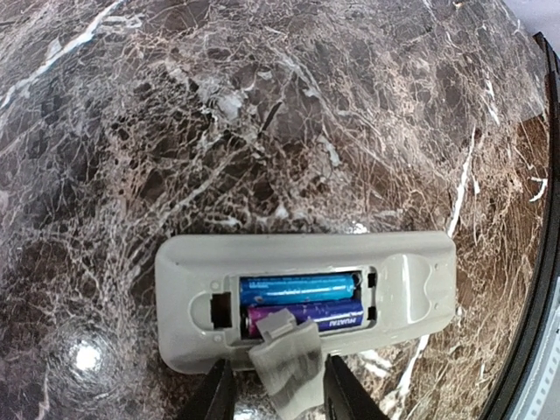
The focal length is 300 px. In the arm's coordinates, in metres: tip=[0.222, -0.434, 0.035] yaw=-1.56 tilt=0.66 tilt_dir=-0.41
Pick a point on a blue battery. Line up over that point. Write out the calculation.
Blue battery: pixel (313, 288)
Spot straight below the gripper: (279, 370)
Offset right in the picture ≈ 0.013 m
Offset up in the picture ≈ 0.028 m
Picture right, in the arm's axes = (cos(yaw), sin(yaw)) = (cos(-1.56), sin(-1.56)) = (0.011, -1.000)
Picture up, in the arm's axes = (-sin(yaw), cos(yaw)) = (1.000, 0.011)
Move = offset right · picture right + offset up · picture up = 0.013 · (0.011, -1.000) + 0.028 · (1.000, 0.011) = (0.028, -0.013) m
New position = tip + move = (0.222, -0.434) + (0.028, -0.013) = (0.250, -0.447) m
Length of the move = √(0.028² + (-0.013)²) = 0.031 m
Already lined up (within 0.02 m)? 0.031 ≥ 0.02, so no
